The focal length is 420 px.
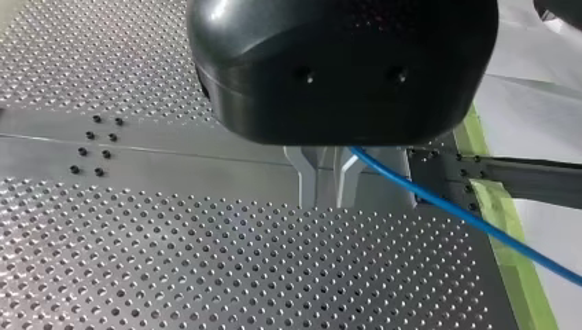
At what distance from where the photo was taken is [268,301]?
1.531ft

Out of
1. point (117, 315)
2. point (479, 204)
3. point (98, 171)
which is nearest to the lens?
point (117, 315)

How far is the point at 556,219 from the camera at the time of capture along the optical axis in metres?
0.585

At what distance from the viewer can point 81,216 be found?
1.633 feet

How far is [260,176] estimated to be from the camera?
56.4 centimetres

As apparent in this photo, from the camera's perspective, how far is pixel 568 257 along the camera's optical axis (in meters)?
0.553

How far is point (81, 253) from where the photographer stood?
46.6 cm

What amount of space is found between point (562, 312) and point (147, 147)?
56.4 cm

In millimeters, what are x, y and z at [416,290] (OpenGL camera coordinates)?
(143, -133, -495)

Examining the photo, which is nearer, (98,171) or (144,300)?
(144,300)

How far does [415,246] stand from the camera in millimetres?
530

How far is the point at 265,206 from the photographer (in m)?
0.536

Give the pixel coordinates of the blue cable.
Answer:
(456, 209)

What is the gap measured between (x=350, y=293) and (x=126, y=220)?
0.909 ft

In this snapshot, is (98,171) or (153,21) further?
(153,21)

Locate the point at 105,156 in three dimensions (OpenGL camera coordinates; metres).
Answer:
(-0.250, 0.029, -0.548)

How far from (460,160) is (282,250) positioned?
12.47 inches

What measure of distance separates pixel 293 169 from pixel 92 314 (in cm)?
29.5
